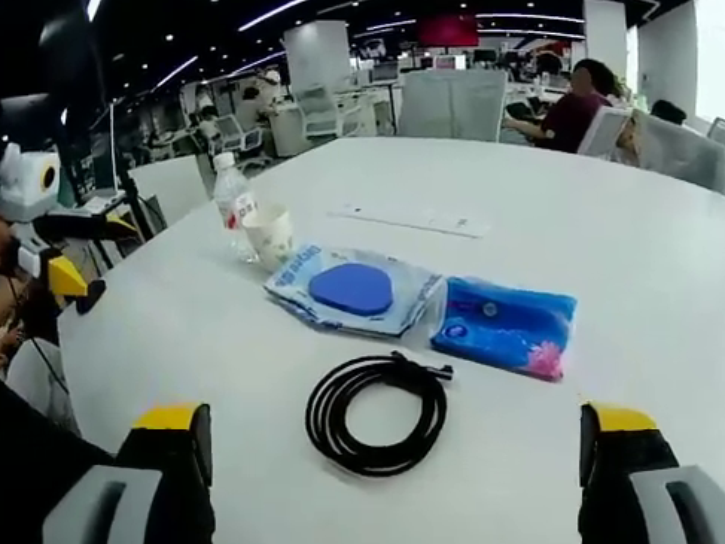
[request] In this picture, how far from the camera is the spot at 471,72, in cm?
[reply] 92.7cm
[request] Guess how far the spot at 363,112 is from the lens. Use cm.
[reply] 328.9cm
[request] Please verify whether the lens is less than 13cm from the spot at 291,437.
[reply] nope
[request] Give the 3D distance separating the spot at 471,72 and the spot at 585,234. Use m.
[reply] 0.833m
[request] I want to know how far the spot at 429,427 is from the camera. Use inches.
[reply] 9.3in
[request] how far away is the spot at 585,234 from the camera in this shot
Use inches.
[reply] 16.8in
